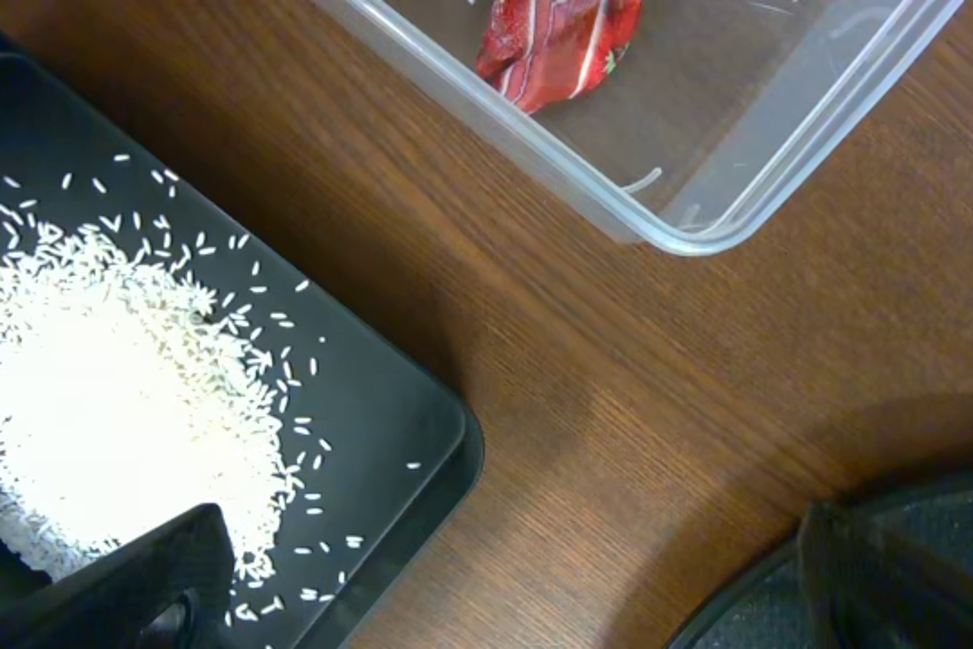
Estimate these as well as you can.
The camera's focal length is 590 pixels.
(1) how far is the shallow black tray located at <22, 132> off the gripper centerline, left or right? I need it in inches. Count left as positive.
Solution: 8.0
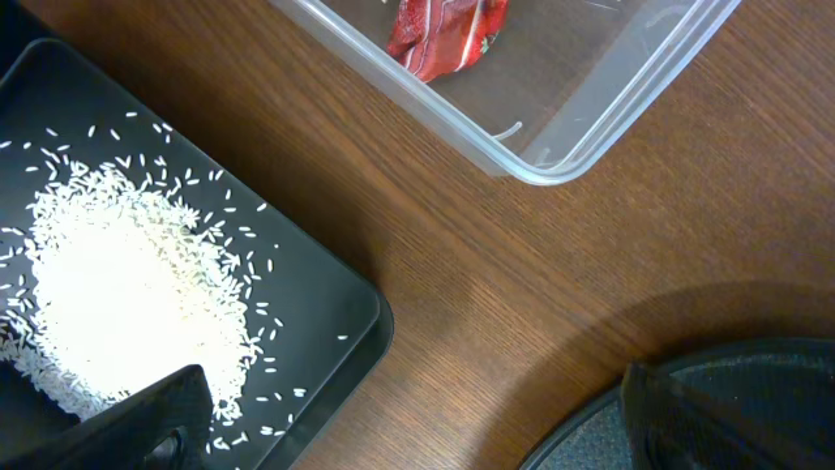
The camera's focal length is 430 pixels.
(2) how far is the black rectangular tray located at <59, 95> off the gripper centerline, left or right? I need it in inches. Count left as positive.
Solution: 8.0
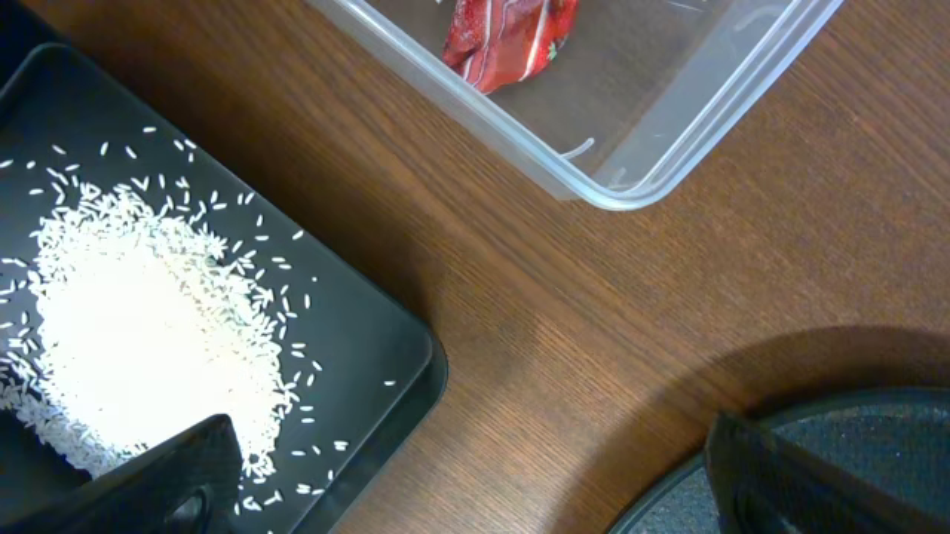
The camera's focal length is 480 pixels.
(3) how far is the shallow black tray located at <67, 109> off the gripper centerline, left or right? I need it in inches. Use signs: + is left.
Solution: 7.9
